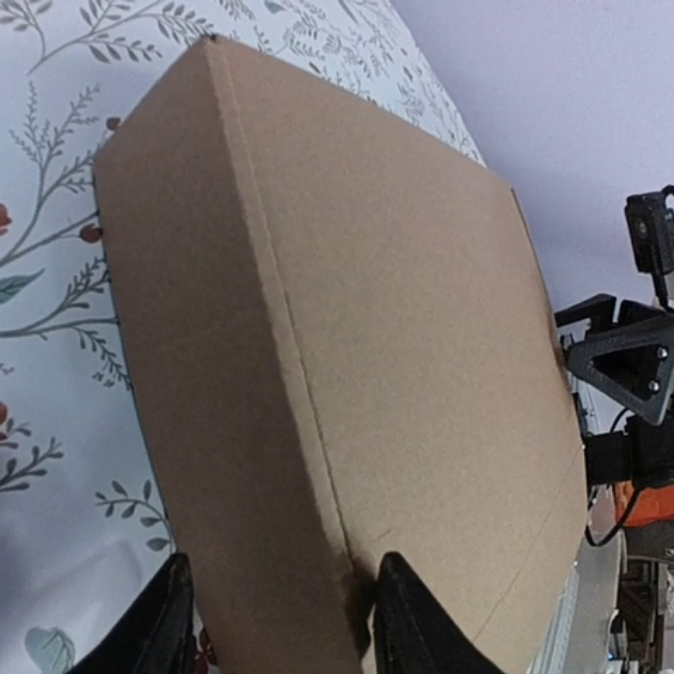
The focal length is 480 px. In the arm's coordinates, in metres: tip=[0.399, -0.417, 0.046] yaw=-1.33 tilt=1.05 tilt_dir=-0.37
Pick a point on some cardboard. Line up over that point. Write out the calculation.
Cardboard: pixel (339, 336)
Where the gripper would land: (285, 577)
Error right in the picture: about 0.002 m
Error up in the picture: about 0.051 m
Picture right, in the arm's axes = (cos(yaw), sin(yaw)) = (cos(-1.33), sin(-1.33)) = (0.238, -0.971)
Picture up, in the arm's axes = (-sin(yaw), cos(yaw)) = (0.971, 0.238)
Move = error right * picture right + error up * picture up = 0.002 * (0.238, -0.971) + 0.051 * (0.971, 0.238) = (0.050, 0.010) m
New position = tip + move = (0.399, -0.417) + (0.050, 0.010) = (0.449, -0.407) m
Distance to move = sqrt(0.050^2 + 0.010^2) = 0.051 m
Lined up before moving (within 0.02 m)? 0.051 >= 0.02, so no
